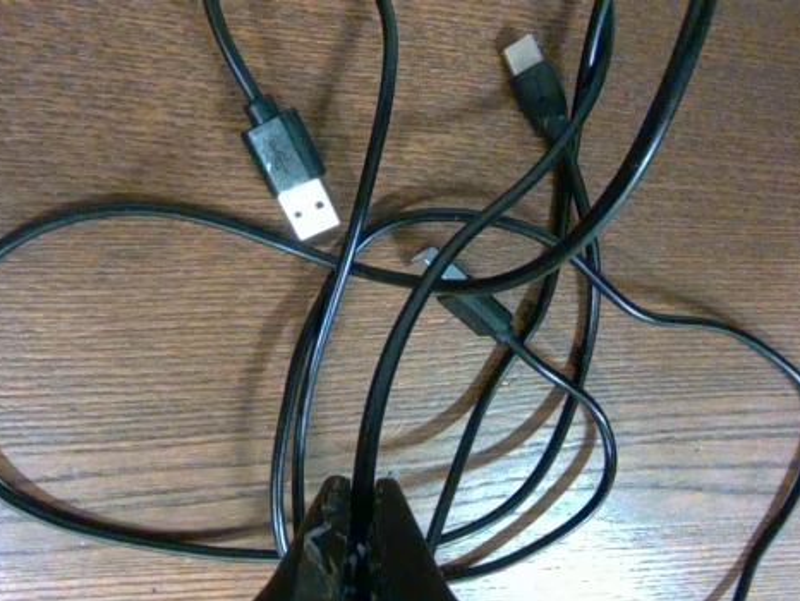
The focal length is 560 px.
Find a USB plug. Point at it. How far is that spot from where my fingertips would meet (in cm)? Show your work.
Where the fingertips would meet: at (368, 508), depth: about 9.5 cm
USB plug: at (278, 139), depth: about 13.5 cm
Ahead = object depth - fingertip depth = 13.5 - 9.5 = 4.0 cm
Right of the fingertips: about -2.2 cm
Down from the fingertips: about -7.5 cm
Straight-line distance = sqrt(ahead^2 + right^2 + down^2) = sqrt(4.0^2 + (-2.2)^2 + (-7.5)^2) = 8.8 cm
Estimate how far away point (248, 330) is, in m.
0.15
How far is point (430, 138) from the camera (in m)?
0.15
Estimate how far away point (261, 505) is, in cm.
15.8
